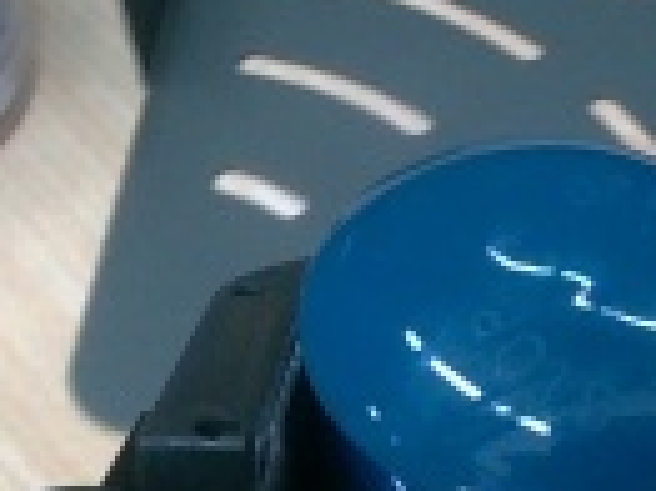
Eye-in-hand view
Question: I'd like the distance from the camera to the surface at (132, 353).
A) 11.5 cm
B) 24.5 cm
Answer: B)

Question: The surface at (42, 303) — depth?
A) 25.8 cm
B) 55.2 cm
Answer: A)

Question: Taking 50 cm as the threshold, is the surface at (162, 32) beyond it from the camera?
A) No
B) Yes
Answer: A)

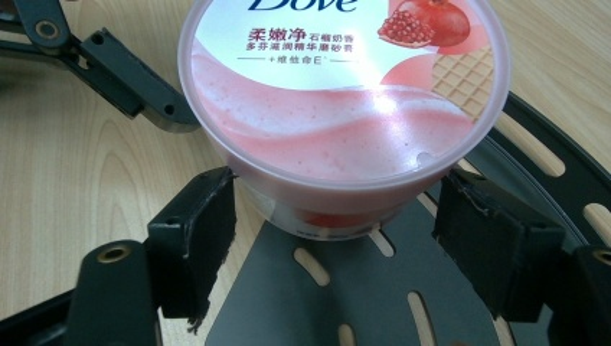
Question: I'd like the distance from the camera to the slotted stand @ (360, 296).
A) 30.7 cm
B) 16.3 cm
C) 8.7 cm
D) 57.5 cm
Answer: B)

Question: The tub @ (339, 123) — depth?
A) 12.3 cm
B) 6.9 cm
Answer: B)

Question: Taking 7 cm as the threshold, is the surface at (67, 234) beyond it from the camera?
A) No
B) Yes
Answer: B)

